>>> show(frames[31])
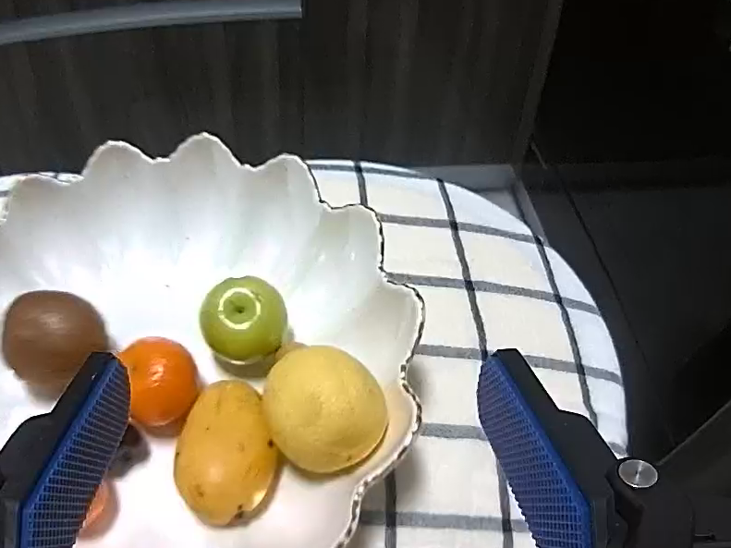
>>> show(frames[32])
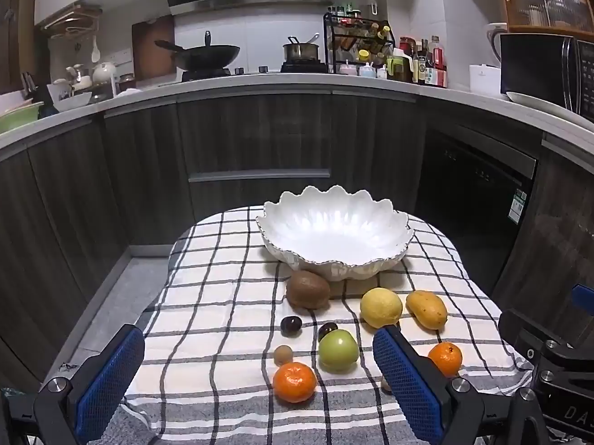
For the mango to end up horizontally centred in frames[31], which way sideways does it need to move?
right

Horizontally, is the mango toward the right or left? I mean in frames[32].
right

